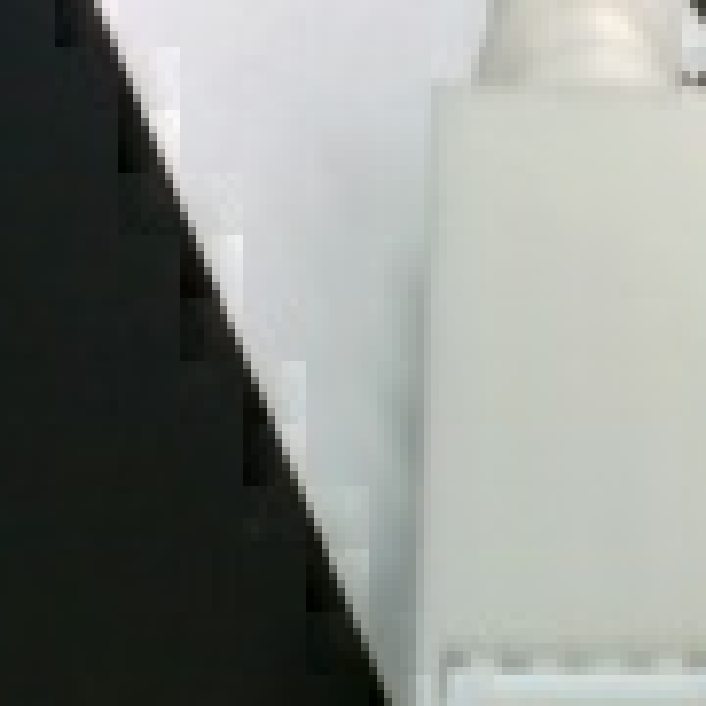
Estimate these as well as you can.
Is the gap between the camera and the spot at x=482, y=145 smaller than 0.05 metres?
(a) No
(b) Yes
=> a
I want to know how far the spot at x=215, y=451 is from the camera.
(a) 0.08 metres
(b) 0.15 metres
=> b
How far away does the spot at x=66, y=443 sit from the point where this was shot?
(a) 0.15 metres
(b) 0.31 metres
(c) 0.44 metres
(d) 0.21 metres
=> a
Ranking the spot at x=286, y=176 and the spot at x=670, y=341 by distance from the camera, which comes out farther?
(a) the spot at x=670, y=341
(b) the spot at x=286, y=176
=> b
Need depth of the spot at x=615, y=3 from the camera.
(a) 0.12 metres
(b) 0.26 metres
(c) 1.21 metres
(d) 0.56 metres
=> a
